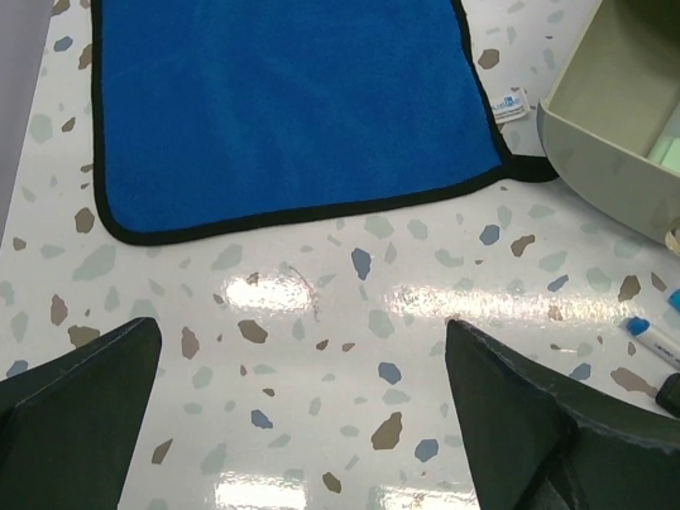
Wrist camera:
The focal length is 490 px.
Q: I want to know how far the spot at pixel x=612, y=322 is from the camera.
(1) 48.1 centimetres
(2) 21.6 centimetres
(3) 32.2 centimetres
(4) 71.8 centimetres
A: 3
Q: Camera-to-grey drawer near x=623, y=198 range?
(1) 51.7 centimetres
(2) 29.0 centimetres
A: 2
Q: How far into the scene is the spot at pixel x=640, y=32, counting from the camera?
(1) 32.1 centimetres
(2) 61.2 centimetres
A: 1
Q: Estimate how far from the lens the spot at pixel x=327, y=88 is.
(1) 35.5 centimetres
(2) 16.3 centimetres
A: 1
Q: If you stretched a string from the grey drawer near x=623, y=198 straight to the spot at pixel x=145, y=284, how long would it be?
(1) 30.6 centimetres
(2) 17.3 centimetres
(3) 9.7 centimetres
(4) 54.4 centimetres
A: 1
